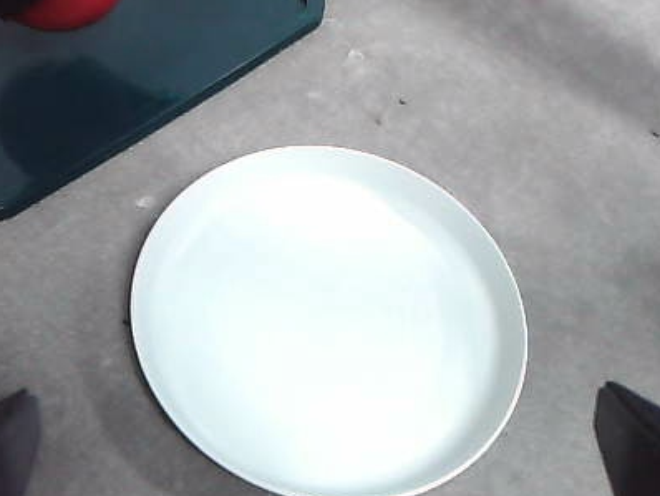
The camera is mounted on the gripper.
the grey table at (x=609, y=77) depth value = 50.5 centimetres
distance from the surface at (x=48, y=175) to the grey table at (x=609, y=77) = 36.1 centimetres
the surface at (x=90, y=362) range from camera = 33.3 centimetres
